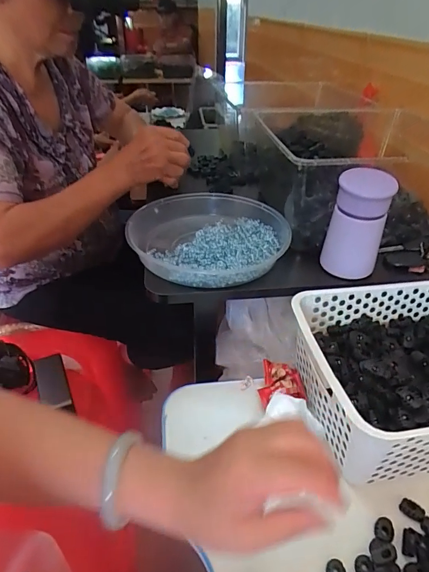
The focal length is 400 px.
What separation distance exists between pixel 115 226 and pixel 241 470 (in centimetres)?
68.6

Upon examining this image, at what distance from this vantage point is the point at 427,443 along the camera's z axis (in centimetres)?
36.9

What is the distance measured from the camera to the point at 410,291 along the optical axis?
0.530 meters

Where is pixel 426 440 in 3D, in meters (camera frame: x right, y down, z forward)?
(0.194, 0.141, 0.364)

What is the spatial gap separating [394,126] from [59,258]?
0.752m

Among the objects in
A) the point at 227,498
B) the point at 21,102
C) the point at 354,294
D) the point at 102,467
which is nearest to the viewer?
the point at 227,498

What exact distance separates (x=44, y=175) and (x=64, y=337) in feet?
1.220

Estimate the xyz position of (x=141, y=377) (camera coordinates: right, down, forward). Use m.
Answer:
(-0.201, 0.252, 1.096)

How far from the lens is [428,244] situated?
24.61 inches

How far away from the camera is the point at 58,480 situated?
0.313 metres

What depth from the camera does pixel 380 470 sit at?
1.285 ft

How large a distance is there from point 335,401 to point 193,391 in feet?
0.633

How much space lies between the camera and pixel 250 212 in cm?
68.3

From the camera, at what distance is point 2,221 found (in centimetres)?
57.9

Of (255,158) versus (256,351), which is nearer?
(256,351)

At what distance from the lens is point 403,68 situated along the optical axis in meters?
1.187

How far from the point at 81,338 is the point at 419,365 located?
2.387 ft

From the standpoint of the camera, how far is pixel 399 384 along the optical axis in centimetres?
42.7

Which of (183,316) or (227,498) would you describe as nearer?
(227,498)

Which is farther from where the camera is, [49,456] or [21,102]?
[21,102]

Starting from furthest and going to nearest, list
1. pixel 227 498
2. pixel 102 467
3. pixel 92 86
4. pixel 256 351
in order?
pixel 92 86, pixel 256 351, pixel 102 467, pixel 227 498

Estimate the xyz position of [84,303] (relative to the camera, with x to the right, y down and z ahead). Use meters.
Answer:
(-0.273, 0.036, 0.830)
